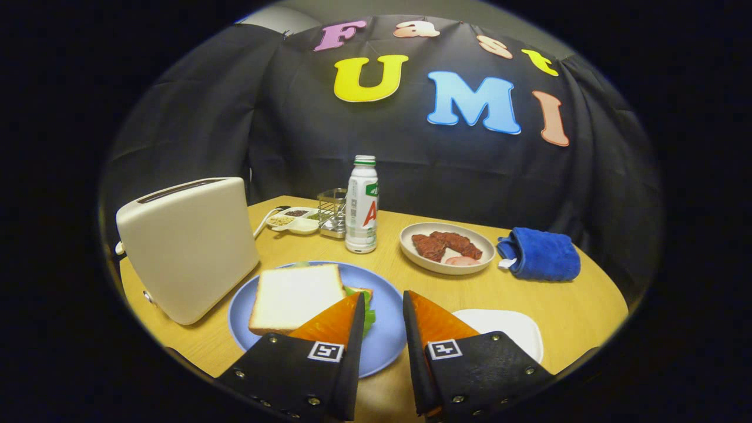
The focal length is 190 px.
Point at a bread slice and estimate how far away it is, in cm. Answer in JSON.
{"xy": [298, 291], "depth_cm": 16.4}
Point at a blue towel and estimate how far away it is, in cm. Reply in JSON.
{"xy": [544, 253], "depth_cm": 27.3}
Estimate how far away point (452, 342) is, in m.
0.065
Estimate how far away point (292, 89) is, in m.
0.611
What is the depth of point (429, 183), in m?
0.657
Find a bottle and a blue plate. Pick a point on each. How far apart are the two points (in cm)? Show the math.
Bottle: pixel (361, 206), depth ~ 35.0 cm
Blue plate: pixel (385, 341), depth ~ 16.7 cm
Offset in the image plane ~ 18.2 cm
Depth offset = 35.0 - 16.7 = 18.3 cm
Total distance = sqrt(offset in the image plane**2 + depth offset**2) = sqrt(18.2**2 + 18.3**2) = 25.8 cm
